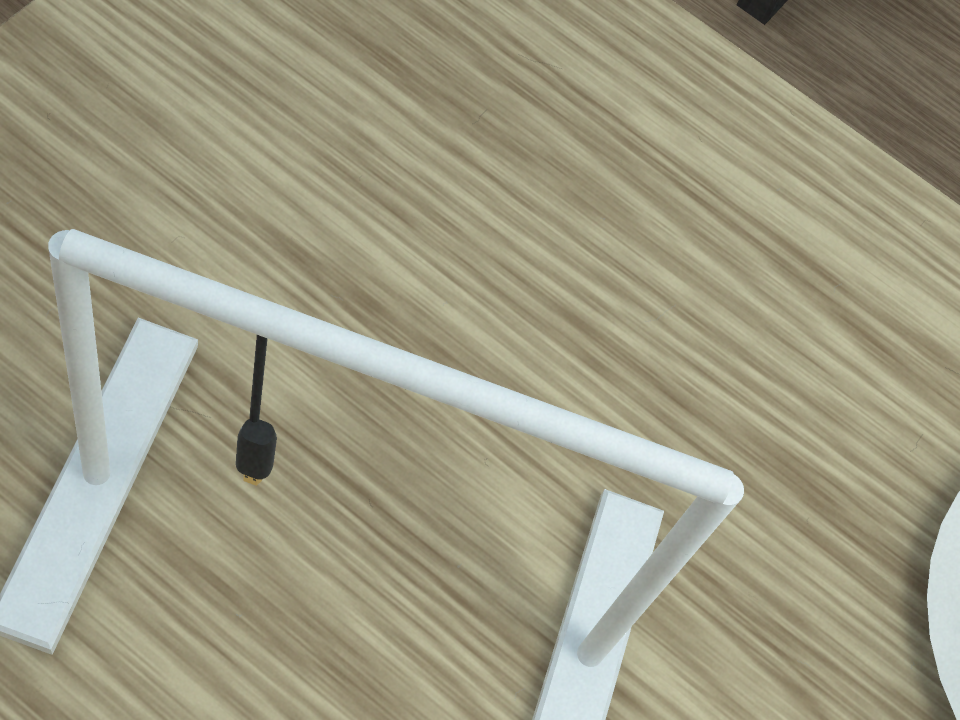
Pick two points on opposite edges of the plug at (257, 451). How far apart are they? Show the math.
Real span ≈ 1.4 cm
Endpoints: (237, 449), (274, 454)
Span in the image = √((274 − 237)² + (454 − 449)²) = 37 px
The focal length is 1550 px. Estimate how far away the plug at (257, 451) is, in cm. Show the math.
Distance from the camera = focal length × real span ÷ span in the image = 1550 × 1.4 ÷ 37 = 58.6 cm
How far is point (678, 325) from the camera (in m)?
0.793
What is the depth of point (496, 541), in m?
0.724
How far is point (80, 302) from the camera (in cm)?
54.3
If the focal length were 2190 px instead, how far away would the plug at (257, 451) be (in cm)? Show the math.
Distance from the camera = focal length × real span ÷ span in the image = 2190 × 1.4 ÷ 37 = 82.9 cm
